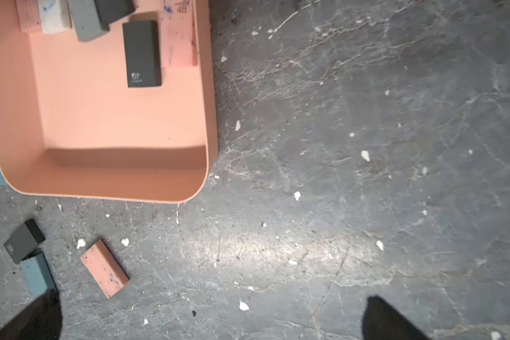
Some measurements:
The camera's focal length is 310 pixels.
### Suppose the dark grey eraser at pixel <141, 30> was the goal and the gripper had been traveling to the left as the camera sees it. Has it overshot or stopped short?
Stopped short

### If the gripper visits the dark grey eraser at pixel <141, 30> and then comes home, is the homeward part of the trip rightward as seen from the wrist camera?
Yes

